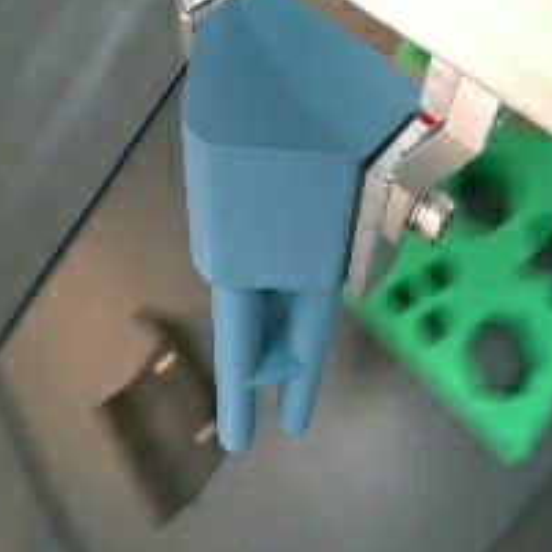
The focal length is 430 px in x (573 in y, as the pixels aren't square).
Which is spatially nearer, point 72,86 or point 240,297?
point 240,297

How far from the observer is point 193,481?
0.44 m

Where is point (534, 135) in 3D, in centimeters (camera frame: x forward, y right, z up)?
(35.4, 21.4, 8.7)

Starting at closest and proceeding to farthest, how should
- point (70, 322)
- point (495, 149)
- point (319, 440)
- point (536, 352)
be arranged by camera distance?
point (536, 352) < point (495, 149) < point (319, 440) < point (70, 322)

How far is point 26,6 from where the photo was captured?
0.46 metres

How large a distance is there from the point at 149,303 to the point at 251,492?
196 millimetres

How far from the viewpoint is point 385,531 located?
391 mm

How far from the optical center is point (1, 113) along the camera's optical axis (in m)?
0.48

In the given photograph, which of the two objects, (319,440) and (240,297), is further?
(319,440)

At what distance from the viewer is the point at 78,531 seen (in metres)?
0.48

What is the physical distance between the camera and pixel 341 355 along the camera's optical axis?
1.393 feet

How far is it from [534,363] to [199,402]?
0.28 metres

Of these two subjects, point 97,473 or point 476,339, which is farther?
point 97,473

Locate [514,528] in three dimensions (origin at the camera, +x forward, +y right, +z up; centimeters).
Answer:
(35.8, 19.9, -15.8)

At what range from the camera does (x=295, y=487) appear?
16.54 inches

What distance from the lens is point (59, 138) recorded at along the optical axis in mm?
503

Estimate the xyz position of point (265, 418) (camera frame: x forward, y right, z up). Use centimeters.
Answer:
(43.8, -1.1, -11.0)

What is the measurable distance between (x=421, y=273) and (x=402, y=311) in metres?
0.03

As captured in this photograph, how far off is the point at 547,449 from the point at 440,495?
0.09 m

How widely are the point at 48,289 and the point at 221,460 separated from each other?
0.935 ft

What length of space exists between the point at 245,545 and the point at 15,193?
1.324 ft

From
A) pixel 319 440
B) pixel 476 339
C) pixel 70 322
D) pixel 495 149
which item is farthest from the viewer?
pixel 70 322

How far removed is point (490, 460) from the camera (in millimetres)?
375
